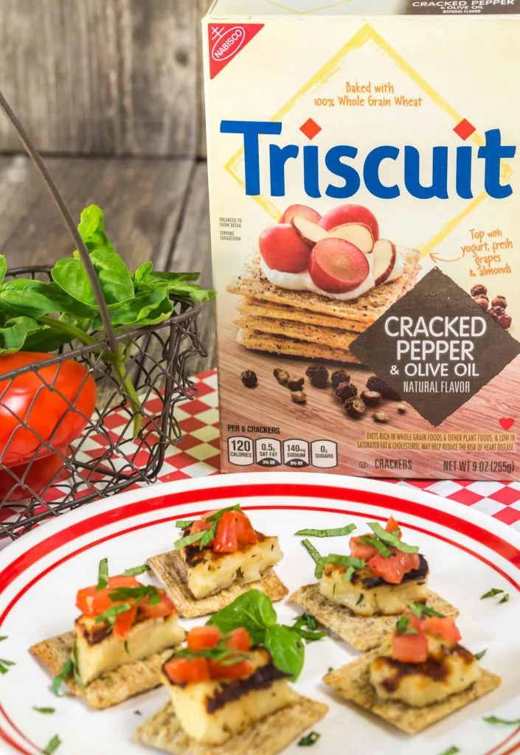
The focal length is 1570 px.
[request] Which is at less depth: the appetizer on cracker seen at (416, 672) or the spot at (452, 115)?
[reply] appetizer on cracker seen at (416, 672)
[request] Is the square cracker seen at (399, 711) located more distant from the camera compared to the chopped basil garnish seen at (327, 531)?
[reply] No.
[request] depth check: the spot at (442, 581) vs the grilled halloumi cheese slice seen at (230, 700), which is farther
[reply] spot at (442, 581)
[request] Report the point-to-point distance between the grilled halloumi cheese slice seen at (230, 700) and the appetizer on cracker seen at (416, 672). Use cm. Digits only.
[reply] 6.1
[request] If I drew a straight line from the square cracker seen at (399, 711) to the chopped basil garnish seen at (327, 531), how long would it be (cm)? Digits only.
[reply] 12.1
[request] What depth would a depth sensor at the camera report for the spot at (217, 578) (cm)? Digits only.
[reply] 57.5
[request] Quick one: depth of the spot at (441, 69) (cm)? Digits only.
[reply] 60.3
[request] The spot at (441, 69) and the spot at (442, 581): distance (cm)? Digits only.
[reply] 19.5
